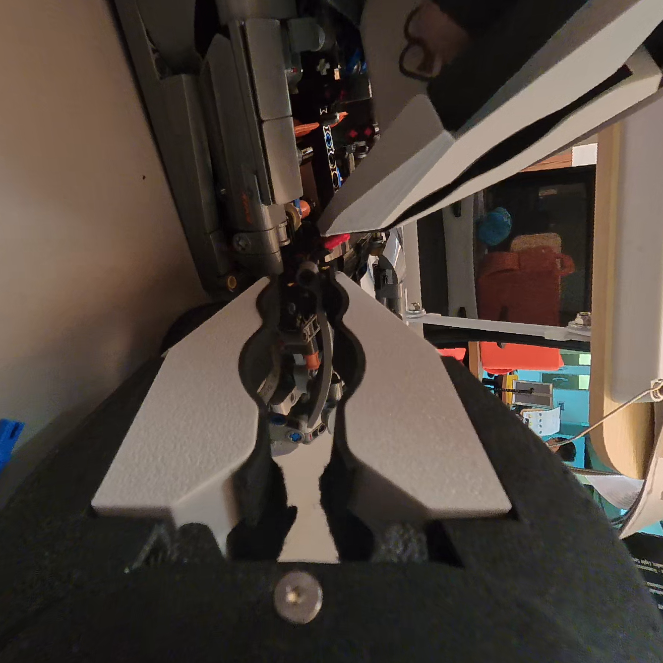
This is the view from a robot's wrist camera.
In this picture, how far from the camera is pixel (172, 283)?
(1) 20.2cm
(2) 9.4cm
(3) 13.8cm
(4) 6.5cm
(3) 13.8cm

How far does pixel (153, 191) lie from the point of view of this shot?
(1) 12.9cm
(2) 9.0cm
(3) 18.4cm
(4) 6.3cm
(1) 12.9cm

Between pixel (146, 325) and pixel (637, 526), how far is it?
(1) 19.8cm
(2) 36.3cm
(2) 36.3cm

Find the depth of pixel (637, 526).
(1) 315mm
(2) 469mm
(1) 315mm

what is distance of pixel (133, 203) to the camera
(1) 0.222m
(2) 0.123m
(2) 0.123m

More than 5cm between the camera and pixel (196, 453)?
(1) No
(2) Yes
(2) Yes

